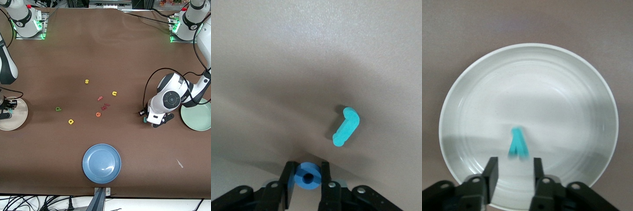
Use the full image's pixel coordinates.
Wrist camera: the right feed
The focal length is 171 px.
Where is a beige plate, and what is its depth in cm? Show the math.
Pixel: (474, 110)
Edge pixels: (443, 156), (610, 93)
Apparent span = sqrt((610 - 443)^2 + (156 - 93)^2) = 178 px
Physical span ≈ 19.4 cm
Depth = focal length * physical span / apparent span = 171 * 19.4 / 178 = 18.6 cm
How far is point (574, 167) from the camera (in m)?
0.218
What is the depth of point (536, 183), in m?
0.123
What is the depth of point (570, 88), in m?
0.196
